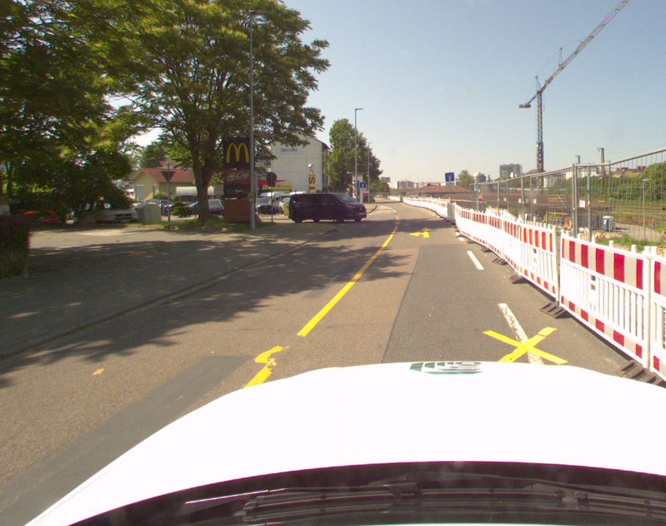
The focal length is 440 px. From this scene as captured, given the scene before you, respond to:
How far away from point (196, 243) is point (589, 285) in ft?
48.2

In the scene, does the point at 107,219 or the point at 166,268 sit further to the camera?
the point at 107,219

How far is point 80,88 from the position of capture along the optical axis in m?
11.6

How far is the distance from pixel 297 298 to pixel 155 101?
1631cm

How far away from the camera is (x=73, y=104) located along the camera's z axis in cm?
1214

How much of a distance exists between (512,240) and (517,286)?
1457 millimetres

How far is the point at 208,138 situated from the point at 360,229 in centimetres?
977

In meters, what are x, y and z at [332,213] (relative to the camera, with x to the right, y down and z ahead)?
(0.14, -3.10, 28.15)

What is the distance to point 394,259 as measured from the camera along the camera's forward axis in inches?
435

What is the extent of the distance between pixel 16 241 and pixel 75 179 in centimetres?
1913

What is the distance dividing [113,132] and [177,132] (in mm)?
2693

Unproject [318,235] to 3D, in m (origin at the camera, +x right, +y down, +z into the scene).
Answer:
(-0.46, -1.22, 19.91)

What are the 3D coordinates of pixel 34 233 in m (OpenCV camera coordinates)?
(-5.79, -0.70, 10.59)

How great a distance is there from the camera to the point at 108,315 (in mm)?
7309

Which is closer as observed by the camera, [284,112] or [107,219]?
[284,112]

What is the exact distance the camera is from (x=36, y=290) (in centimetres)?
912

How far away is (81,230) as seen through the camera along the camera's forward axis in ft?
83.0

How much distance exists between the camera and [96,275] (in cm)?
1082

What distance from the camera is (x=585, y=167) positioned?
5.25 meters

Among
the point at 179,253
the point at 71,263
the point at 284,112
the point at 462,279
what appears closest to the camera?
the point at 462,279

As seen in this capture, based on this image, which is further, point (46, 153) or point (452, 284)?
point (46, 153)

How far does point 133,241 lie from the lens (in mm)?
18828

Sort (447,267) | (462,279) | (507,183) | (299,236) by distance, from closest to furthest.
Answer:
(462,279)
(447,267)
(507,183)
(299,236)
